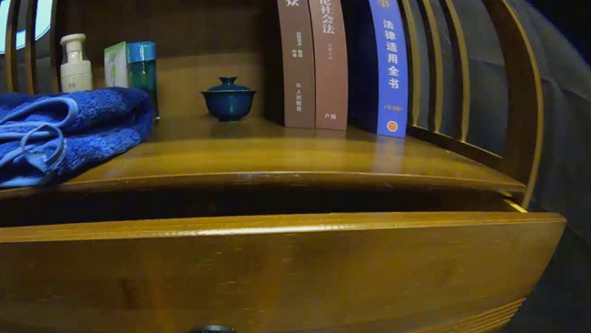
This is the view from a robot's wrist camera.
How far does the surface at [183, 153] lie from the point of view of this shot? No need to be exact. That's 19cm.
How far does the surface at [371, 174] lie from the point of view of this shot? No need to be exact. That's 17cm.
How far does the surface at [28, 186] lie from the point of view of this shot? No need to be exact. That's 12cm.
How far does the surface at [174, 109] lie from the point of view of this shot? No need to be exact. That's 46cm.
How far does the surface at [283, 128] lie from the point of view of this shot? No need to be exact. That's 33cm.
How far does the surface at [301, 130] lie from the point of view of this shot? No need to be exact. That's 32cm.
